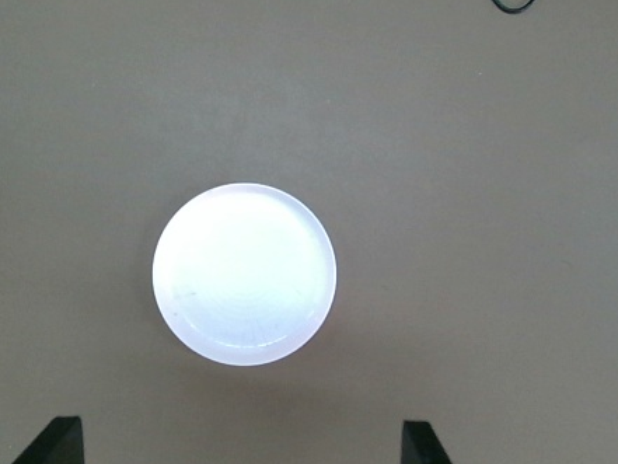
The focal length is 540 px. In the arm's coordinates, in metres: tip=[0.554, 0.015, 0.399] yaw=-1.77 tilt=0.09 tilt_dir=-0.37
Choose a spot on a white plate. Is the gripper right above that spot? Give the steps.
White plate: pixel (244, 262)
Spot straight below the gripper: (264, 284)
Error right in the image ≈ -0.020 m
Error up in the image ≈ 0.023 m
Image right, in the arm's axes = (cos(yaw), sin(yaw)) = (cos(-1.77), sin(-1.77)) = (-0.198, -0.980)
Image up, in the arm's axes = (-sin(yaw), cos(yaw)) = (0.980, -0.198)
Move = error right · image right + error up · image up = -0.020 · (-0.198, -0.980) + 0.023 · (0.980, -0.198) = (0.026, 0.015) m
New position = tip + move = (0.554, 0.015) + (0.026, 0.015) = (0.580, 0.030) m
Distance to move = √(0.026² + 0.015²) = 0.030 m
Lined up (within 0.02 m)? 0.030 ≥ 0.02, so no
